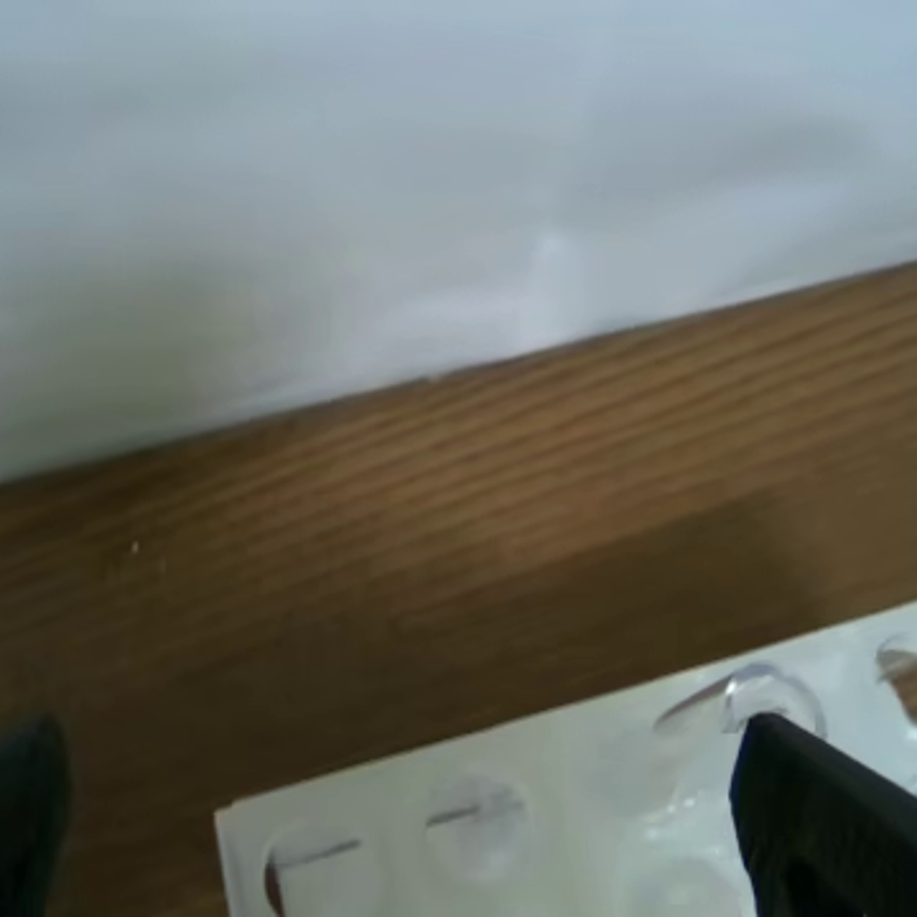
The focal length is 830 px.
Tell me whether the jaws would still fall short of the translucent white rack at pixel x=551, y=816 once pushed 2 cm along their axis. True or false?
true
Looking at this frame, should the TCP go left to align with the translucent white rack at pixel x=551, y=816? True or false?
false
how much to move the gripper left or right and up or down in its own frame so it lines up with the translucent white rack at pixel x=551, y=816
right: 2.7 cm, down: 4.8 cm
